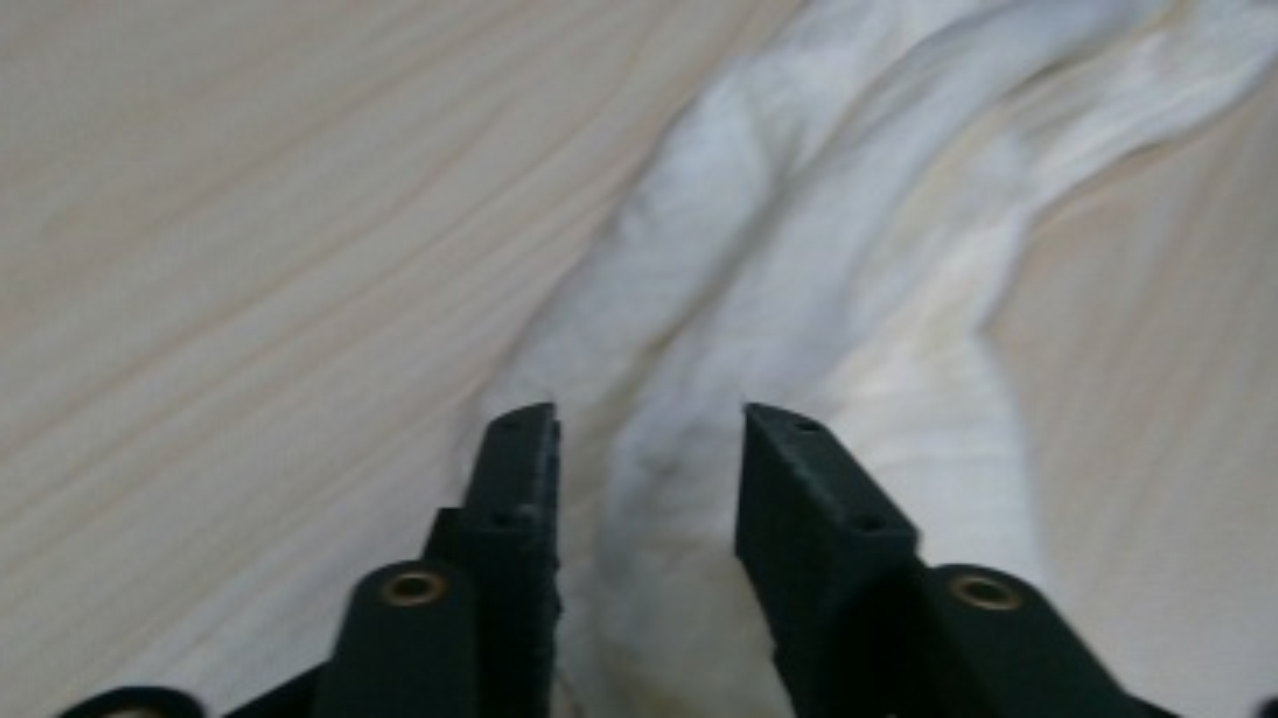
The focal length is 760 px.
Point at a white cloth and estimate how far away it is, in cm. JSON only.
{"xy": [789, 281], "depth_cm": 16.2}
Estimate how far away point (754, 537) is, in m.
0.098
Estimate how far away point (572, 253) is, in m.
0.182
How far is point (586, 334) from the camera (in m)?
0.168
